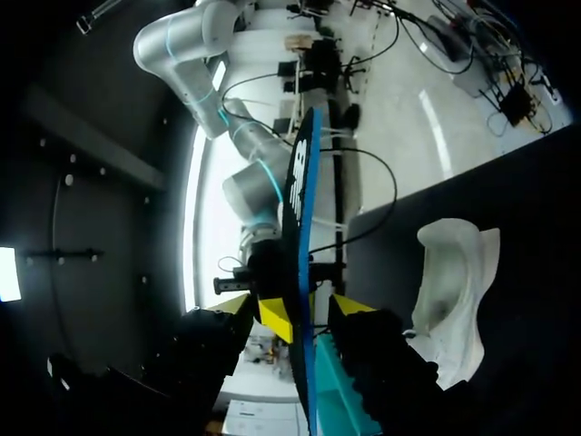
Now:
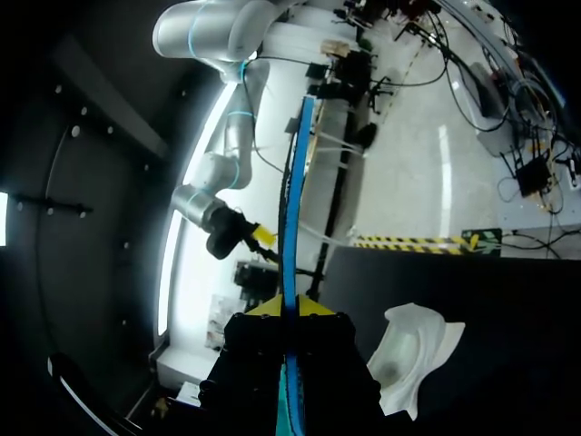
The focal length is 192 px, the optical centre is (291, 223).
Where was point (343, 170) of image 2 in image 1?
[338, 156]
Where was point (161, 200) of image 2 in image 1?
[168, 229]
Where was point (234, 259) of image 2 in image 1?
hidden
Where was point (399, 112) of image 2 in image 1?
[376, 85]
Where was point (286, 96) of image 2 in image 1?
[264, 100]
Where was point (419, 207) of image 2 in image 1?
[420, 169]
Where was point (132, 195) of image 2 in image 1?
[139, 230]
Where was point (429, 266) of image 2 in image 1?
[446, 189]
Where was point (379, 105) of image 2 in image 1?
[355, 85]
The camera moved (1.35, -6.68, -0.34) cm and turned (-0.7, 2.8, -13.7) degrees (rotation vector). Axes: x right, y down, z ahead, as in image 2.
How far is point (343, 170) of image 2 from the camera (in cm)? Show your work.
Match in image 1: (338, 156)
Lens distortion: small
Without the rotation = (338, 156) rotated by (0.7, -2.8, 13.7) degrees = (343, 166)
Shift in y = 166 − 170 = -4 px, too small to triangulate
Depth by eye ≈ 324.5 cm
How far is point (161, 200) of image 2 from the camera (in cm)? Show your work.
Match in image 1: (168, 229)
Lens distortion: too large to triangulate
Depth by eye ≈ 268.8 cm
